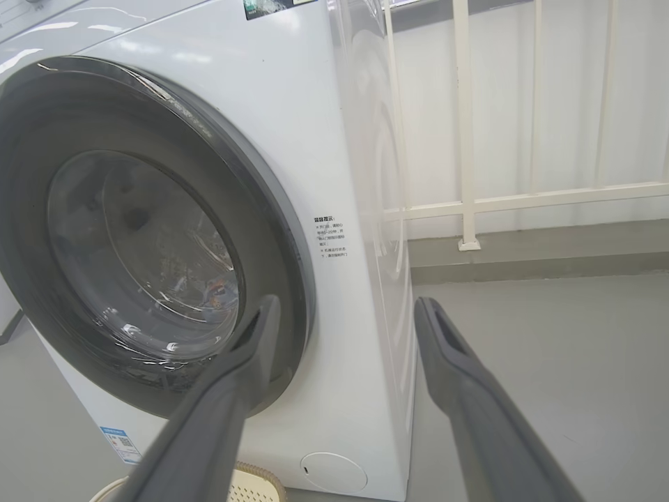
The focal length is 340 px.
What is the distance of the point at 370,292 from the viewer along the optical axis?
14.45 inches

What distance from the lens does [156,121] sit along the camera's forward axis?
30.9 centimetres

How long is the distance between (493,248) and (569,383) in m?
0.498

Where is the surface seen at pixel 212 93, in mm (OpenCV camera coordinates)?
(-116, -150, 317)

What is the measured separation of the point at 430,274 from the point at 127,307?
845 mm

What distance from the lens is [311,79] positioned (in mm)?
293

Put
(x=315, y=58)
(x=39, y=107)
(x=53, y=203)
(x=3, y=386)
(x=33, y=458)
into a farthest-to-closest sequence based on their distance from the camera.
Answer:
1. (x=3, y=386)
2. (x=33, y=458)
3. (x=53, y=203)
4. (x=39, y=107)
5. (x=315, y=58)

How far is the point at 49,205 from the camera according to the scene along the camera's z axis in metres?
0.436

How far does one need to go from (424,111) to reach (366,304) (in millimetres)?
832

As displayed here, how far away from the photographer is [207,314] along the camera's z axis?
0.534m

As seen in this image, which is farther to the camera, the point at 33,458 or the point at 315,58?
the point at 33,458

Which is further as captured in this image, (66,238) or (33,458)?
(33,458)

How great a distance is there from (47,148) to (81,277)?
194 millimetres

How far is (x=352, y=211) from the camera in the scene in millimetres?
333

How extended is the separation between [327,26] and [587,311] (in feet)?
3.174

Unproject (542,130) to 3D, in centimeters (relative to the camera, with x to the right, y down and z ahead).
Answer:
(59.7, -34.8, 95.6)

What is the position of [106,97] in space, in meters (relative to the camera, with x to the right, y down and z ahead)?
(-0.214, -0.145, 0.310)

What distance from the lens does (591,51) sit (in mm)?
850

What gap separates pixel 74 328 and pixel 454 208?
988 millimetres

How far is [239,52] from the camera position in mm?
299

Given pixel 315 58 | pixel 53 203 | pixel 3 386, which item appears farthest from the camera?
pixel 3 386

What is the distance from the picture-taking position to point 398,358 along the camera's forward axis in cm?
51.5

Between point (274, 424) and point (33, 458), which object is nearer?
point (274, 424)
